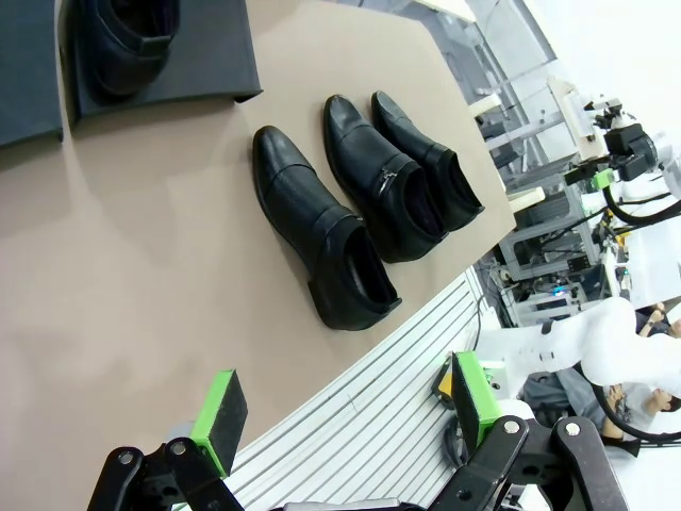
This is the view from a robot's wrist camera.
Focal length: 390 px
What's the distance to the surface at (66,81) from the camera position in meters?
0.314 m

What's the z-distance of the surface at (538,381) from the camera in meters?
2.522 m

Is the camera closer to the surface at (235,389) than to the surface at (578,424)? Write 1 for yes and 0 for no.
0

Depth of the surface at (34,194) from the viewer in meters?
0.289 m

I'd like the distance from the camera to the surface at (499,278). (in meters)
2.692 m

